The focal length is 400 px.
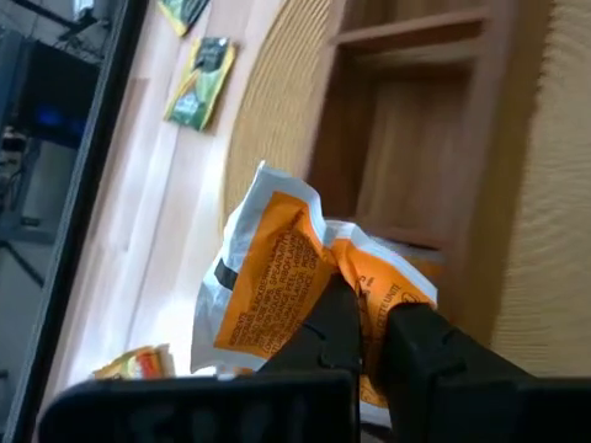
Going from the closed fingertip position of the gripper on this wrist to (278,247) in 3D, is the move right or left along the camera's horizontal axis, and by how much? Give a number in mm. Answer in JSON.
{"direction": "left", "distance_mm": 25}

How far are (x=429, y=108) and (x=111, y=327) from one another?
33.3cm

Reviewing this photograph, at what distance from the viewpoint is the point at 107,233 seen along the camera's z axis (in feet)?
1.346

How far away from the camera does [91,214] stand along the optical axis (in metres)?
0.441

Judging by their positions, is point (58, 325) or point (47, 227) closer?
point (58, 325)

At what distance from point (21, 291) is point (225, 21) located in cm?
369.9

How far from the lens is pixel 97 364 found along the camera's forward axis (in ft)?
1.250

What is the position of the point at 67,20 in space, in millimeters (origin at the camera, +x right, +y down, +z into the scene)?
(-1633, -1450, 3037)

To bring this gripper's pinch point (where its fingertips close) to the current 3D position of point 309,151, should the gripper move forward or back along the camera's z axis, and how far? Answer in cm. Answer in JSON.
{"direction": "forward", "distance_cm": 6.8}

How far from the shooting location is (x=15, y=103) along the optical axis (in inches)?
88.61

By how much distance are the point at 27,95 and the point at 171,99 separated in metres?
2.384

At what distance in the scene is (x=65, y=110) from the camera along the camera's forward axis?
7.865 feet

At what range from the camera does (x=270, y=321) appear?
0.111m

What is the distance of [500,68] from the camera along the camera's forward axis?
0.426ft

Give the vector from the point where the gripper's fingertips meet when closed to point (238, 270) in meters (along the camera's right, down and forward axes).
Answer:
(-0.037, -0.007, 0.006)

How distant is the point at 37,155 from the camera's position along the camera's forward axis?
281.9 centimetres

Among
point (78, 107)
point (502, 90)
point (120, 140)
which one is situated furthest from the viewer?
point (78, 107)

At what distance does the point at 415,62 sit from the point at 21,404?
50.9 centimetres

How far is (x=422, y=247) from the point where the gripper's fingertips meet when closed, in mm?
35

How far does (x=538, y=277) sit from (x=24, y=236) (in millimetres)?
3286

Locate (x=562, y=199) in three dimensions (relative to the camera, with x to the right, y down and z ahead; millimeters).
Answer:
(103, -8, 144)

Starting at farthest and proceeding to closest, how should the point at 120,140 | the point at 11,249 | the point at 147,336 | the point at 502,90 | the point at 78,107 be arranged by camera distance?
1. the point at 11,249
2. the point at 78,107
3. the point at 120,140
4. the point at 147,336
5. the point at 502,90

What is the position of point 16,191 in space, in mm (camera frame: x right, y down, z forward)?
(-1807, -196, 2774)

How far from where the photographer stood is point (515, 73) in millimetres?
151

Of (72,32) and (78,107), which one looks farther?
(72,32)

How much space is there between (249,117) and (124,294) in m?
0.200
